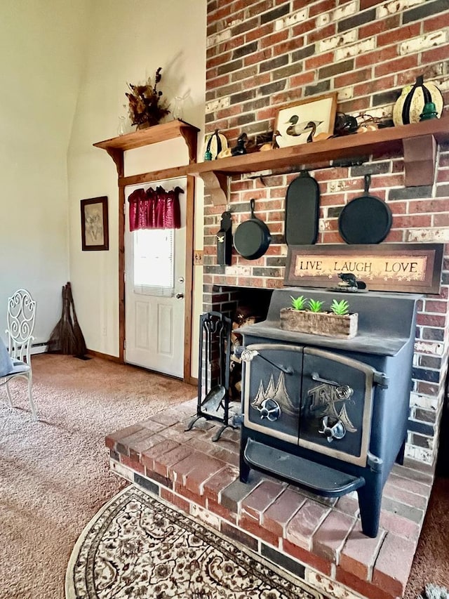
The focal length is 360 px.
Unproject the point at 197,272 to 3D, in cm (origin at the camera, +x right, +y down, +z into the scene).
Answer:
(-26, -25, 345)

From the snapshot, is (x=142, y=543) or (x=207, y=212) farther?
(x=207, y=212)

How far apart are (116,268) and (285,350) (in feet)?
10.3

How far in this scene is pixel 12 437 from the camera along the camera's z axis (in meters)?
2.48

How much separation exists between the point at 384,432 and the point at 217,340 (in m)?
1.49

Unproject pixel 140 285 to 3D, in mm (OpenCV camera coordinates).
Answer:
(-913, -153, 3941)

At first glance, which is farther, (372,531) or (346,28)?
(346,28)

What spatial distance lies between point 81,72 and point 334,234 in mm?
3942

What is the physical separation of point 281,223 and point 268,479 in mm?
1441

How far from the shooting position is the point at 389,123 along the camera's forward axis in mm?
1840

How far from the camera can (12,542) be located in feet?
5.16

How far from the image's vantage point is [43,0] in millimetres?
3615

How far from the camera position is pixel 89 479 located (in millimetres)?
2006

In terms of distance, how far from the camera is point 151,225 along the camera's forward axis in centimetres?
370

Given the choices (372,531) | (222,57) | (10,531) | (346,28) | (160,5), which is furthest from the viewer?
(160,5)

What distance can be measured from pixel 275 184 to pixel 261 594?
2.05 m

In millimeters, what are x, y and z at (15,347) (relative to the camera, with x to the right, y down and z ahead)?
(-1728, 394, 2986)

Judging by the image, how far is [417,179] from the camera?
1774mm

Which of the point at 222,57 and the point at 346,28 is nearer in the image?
the point at 346,28

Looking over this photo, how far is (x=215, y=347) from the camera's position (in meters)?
2.67

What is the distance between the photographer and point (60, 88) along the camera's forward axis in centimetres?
422

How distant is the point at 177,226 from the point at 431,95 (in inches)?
91.8

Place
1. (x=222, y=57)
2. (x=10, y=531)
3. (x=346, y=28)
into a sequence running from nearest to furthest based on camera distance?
(x=10, y=531) < (x=346, y=28) < (x=222, y=57)
